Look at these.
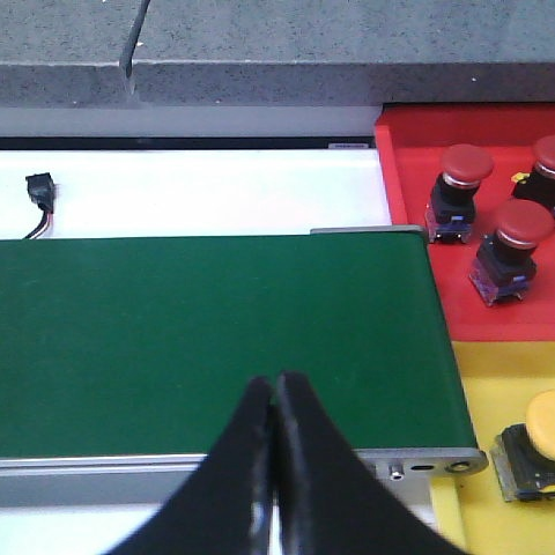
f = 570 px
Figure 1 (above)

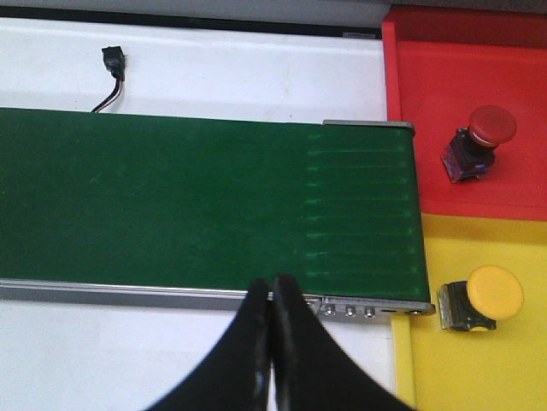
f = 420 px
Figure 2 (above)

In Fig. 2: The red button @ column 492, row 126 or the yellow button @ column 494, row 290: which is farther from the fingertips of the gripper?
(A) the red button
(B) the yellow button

A

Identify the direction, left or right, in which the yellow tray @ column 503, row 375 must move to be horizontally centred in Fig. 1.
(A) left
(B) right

A

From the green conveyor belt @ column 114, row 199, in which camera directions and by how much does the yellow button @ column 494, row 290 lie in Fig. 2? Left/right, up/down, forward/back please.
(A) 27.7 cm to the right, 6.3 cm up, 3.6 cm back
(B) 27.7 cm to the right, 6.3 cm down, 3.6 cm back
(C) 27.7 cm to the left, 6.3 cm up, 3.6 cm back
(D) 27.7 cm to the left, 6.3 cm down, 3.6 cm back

B

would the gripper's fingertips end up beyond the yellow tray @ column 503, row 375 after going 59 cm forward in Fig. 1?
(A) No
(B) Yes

B

